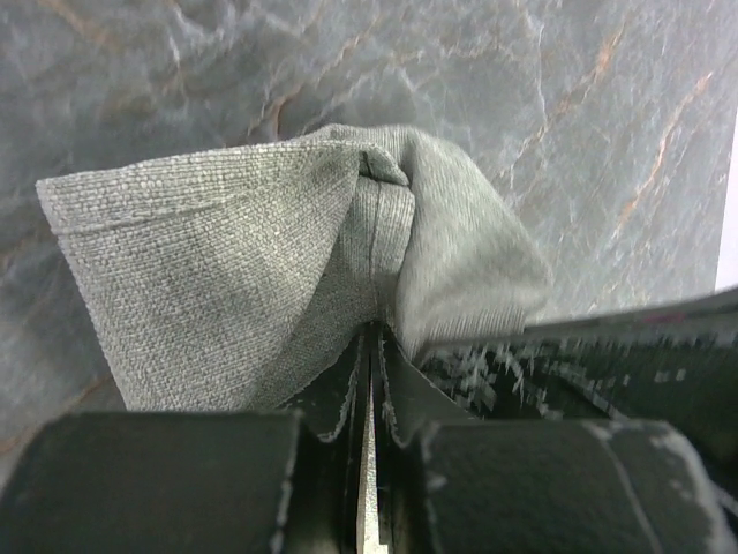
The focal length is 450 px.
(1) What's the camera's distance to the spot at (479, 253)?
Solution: ~5.0 in
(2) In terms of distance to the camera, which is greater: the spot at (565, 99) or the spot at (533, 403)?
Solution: The spot at (565, 99)
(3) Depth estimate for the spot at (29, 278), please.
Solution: ~3.7 in
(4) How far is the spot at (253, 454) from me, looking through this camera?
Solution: ~1.5 in
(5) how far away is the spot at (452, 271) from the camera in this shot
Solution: ~4.9 in
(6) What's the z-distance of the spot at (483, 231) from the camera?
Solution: ~5.1 in
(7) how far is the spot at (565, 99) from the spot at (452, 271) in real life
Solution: ~5.6 in
